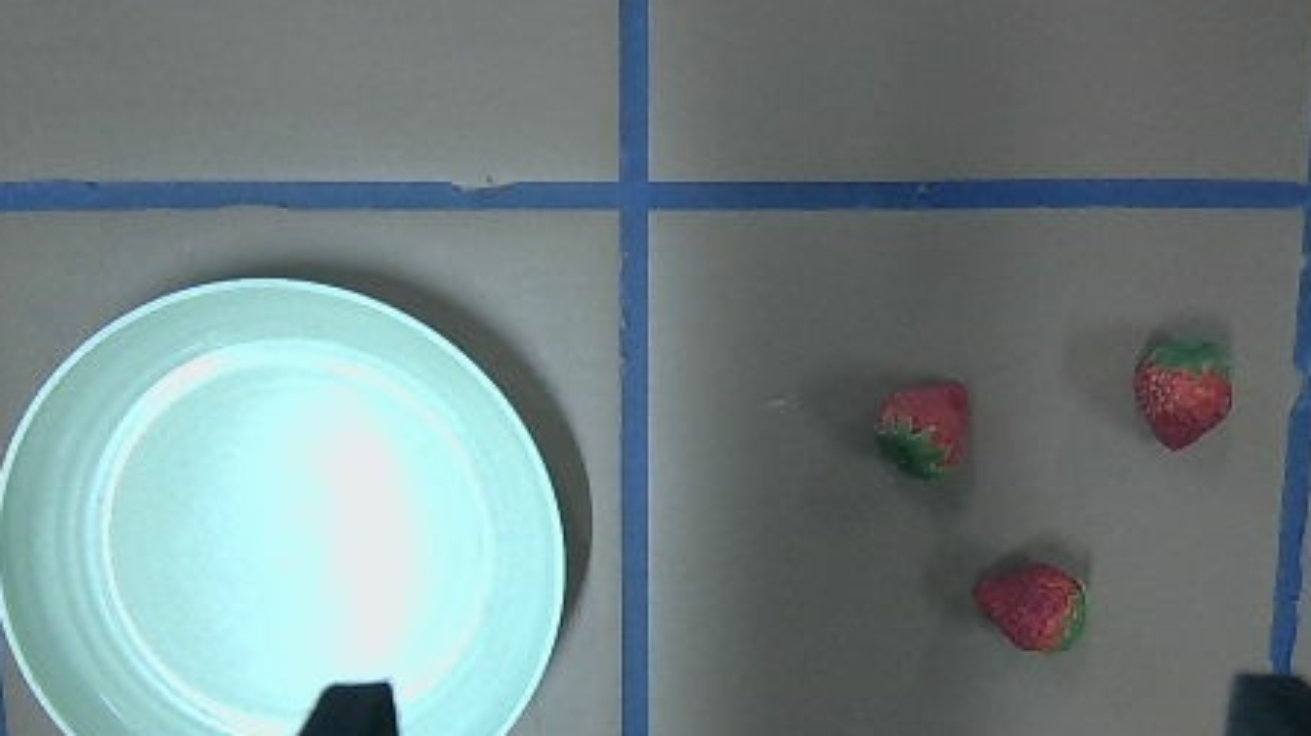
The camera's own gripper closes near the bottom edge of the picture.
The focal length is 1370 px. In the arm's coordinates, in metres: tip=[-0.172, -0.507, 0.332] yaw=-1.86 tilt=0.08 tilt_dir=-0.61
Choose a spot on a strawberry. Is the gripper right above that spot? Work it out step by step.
Strawberry: pixel (1186, 379)
Going straight down, the gripper lands at: (742, 372)
Offset right in the image ≈ 0.147 m
Offset up in the image ≈ 0.000 m
Image right, in the arm's axes = (cos(yaw), sin(yaw)) = (cos(-1.86), sin(-1.86)) = (-0.285, -0.958)
Image up, in the arm's axes = (-sin(yaw), cos(yaw)) = (0.958, -0.285)
Move = offset right × image right + offset up × image up = 0.147 × (-0.285, -0.958) + 0.000 × (0.958, -0.285) = (-0.042, -0.141) m
New position = tip + move = (-0.172, -0.507) + (-0.042, -0.141) = (-0.214, -0.648) m
Distance to move = √((-0.042)² + (-0.141)²) = 0.147 m
Lined up (within 0.02 m)? 0.147 ≥ 0.02, so no
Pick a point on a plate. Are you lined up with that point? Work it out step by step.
Plate: pixel (265, 494)
Going straight down, the gripper lands at: (742, 372)
Offset right in the image ≈ -0.169 m
Offset up in the image ≈ -0.041 m
Image right, in the arm's axes = (cos(yaw), sin(yaw)) = (cos(-1.86), sin(-1.86)) = (-0.285, -0.958)
Image up, in the arm's axes = (-sin(yaw), cos(yaw)) = (0.958, -0.285)
Move = offset right × image right + offset up × image up = -0.169 × (-0.285, -0.958) + (-0.041) × (0.958, -0.285) = (0.009, 0.174) m
New position = tip + move = (-0.172, -0.507) + (0.009, 0.174) = (-0.163, -0.333) m
Distance to move = √(0.009² + 0.174²) = 0.174 m
Lined up (within 0.02 m)? 0.174 ≥ 0.02, so no
